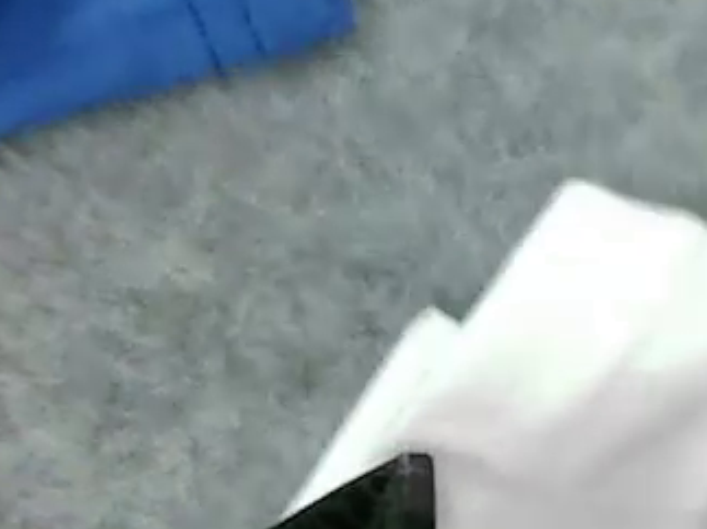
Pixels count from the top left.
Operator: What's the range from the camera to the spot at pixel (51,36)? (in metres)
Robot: 0.130 m
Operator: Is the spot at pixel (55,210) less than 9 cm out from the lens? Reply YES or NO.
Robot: NO
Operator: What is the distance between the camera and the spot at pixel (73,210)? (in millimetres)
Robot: 139 mm
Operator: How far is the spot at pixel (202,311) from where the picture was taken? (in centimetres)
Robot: 14.0 cm
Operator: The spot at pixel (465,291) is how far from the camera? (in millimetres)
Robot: 138 mm
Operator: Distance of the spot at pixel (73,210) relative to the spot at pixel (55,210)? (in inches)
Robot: 0.1 in
